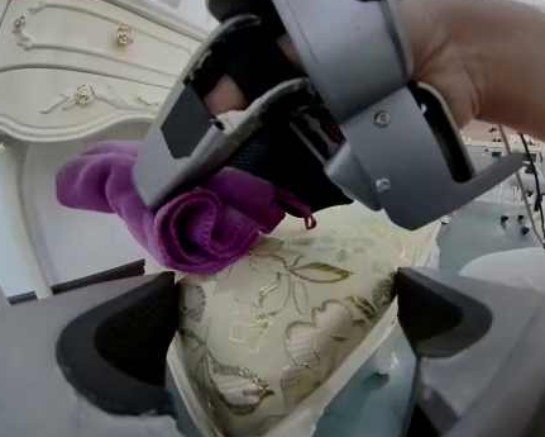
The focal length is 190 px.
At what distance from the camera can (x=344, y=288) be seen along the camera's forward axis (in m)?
0.089

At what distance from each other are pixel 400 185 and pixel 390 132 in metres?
0.023

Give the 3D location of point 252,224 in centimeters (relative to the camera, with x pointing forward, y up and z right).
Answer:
(10.4, -0.3, -1.1)

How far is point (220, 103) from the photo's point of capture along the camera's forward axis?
0.077 meters

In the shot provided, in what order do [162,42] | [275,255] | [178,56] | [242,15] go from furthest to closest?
[178,56], [162,42], [275,255], [242,15]

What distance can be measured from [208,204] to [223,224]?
1.4 cm

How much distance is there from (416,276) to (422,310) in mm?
15

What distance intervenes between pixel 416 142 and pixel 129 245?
0.853 meters

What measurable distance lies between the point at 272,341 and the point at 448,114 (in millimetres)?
125

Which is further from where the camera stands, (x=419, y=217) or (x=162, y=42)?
(x=162, y=42)

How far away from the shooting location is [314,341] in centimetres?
7.1

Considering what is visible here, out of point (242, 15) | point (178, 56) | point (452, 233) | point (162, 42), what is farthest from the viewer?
point (452, 233)

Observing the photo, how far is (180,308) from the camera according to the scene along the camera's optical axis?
9.7 centimetres

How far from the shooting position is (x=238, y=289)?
91 millimetres

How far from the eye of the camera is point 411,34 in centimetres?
4.3

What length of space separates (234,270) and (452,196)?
0.363 ft

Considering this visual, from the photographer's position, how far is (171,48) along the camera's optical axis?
0.245 meters

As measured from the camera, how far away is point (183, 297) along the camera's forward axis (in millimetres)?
99

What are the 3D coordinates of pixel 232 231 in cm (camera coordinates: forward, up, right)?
(10.3, -0.7, -2.2)

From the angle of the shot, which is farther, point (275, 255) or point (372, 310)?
point (275, 255)

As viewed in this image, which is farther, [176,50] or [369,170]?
[176,50]

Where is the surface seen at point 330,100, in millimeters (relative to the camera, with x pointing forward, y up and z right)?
(54, 39, 19)

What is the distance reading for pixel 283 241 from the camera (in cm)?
12.1
